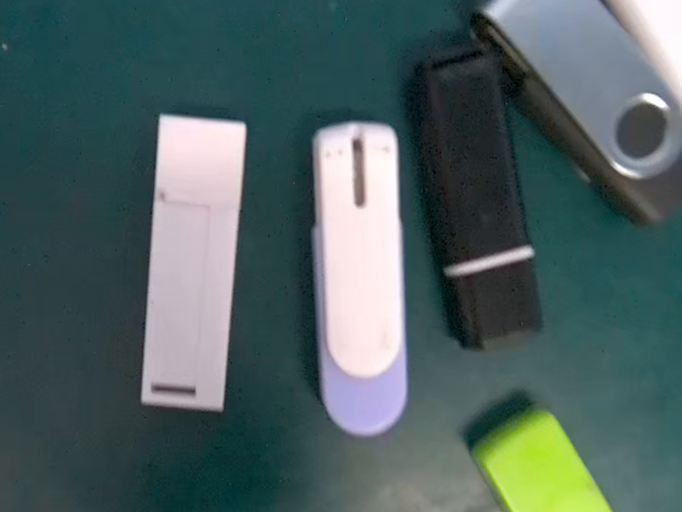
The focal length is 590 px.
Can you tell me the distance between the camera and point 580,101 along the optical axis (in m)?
0.13

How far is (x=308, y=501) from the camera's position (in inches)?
5.20

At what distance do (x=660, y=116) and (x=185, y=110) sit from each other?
0.10 m

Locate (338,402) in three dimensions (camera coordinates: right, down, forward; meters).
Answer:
(-0.001, 0.030, 0.126)

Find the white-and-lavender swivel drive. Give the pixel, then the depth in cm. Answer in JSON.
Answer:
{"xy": [361, 279], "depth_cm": 12.6}

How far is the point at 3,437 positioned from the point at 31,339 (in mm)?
23

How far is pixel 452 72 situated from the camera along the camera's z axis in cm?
13.0

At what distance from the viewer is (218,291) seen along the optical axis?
0.411ft

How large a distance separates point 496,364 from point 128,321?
0.273ft

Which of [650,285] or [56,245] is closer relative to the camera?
[56,245]

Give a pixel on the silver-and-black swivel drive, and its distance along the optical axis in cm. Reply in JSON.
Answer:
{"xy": [593, 81], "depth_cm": 13.2}

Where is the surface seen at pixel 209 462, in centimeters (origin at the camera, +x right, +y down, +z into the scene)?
(-3.1, 4.5, 12.8)

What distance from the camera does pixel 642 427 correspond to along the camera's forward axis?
0.14m

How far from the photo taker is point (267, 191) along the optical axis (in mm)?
129

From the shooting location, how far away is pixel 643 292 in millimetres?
144

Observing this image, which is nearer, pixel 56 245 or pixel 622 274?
pixel 56 245

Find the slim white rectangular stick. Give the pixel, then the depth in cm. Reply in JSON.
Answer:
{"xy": [194, 261], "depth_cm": 12.4}

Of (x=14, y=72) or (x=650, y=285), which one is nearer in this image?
(x=14, y=72)

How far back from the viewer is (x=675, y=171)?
135mm

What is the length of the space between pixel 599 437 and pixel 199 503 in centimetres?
9.3

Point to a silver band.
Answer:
[491, 261]
